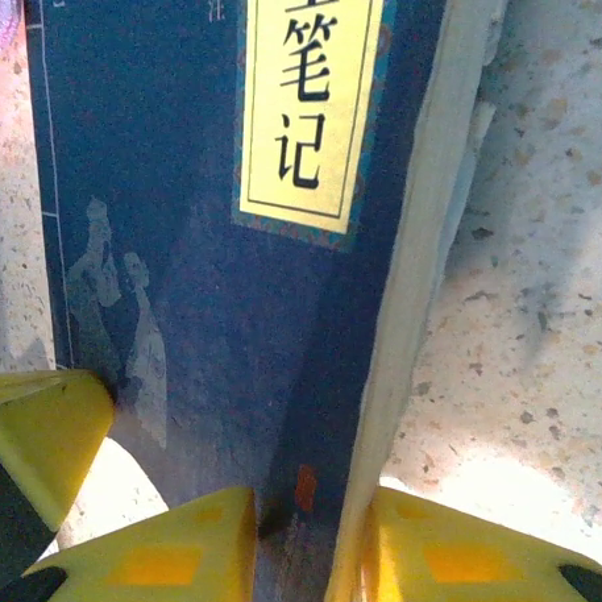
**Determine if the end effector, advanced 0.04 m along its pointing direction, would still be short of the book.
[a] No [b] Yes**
a

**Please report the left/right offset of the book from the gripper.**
left 0.01 m

